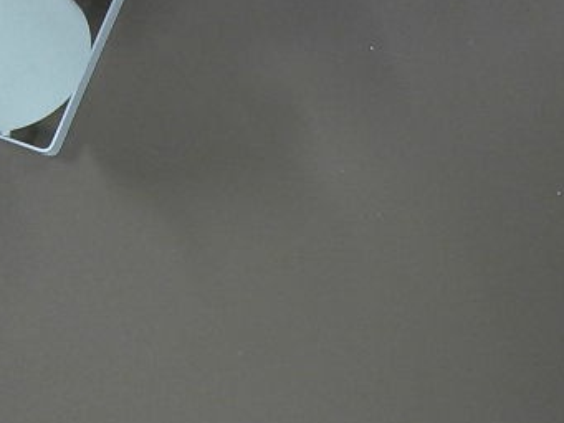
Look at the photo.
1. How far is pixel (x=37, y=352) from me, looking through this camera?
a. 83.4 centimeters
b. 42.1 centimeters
b
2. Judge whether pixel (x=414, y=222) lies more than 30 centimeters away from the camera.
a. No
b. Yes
b
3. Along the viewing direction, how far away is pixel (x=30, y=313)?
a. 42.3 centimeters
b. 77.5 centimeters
a
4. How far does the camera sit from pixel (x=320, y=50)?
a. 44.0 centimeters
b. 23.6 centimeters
a
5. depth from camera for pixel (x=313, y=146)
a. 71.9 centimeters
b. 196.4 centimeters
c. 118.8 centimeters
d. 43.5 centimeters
d
